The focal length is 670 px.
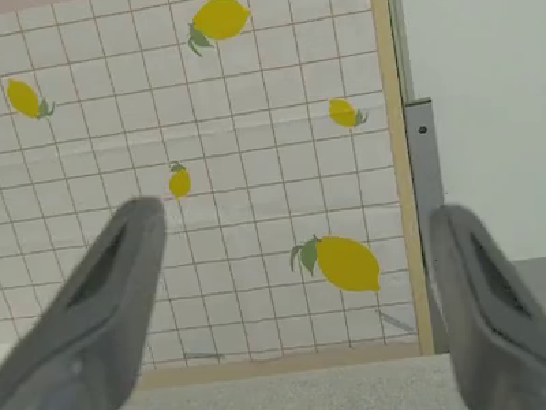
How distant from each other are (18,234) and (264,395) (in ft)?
2.12

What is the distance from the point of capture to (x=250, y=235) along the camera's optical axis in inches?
36.50

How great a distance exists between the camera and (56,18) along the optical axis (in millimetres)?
845

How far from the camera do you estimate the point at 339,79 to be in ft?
2.74

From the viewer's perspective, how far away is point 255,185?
899mm

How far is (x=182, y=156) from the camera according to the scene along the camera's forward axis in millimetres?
897

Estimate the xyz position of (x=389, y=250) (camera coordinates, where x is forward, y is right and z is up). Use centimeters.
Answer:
(91.1, 15.8, -6.1)

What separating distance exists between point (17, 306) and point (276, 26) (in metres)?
0.57

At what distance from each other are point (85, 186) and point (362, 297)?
0.41 metres

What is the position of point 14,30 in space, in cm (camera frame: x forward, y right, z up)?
(85.8, -33.5, 22.6)

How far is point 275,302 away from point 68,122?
14.87 inches

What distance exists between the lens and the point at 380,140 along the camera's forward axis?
85.6cm

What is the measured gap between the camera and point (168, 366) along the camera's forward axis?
1.02 meters

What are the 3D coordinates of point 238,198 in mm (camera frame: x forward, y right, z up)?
(910, -46, 9)

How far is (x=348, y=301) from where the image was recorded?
0.95m

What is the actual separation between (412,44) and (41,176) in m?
0.57

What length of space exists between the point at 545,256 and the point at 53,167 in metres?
0.78

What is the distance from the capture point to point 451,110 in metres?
1.02
